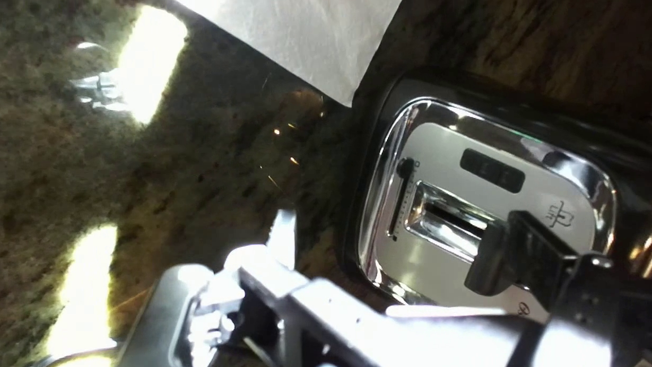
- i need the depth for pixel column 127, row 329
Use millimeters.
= 235
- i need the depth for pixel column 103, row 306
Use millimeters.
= 221
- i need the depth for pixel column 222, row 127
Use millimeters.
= 225
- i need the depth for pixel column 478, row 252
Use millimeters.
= 190
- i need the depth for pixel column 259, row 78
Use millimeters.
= 228
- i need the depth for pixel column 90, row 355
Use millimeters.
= 227
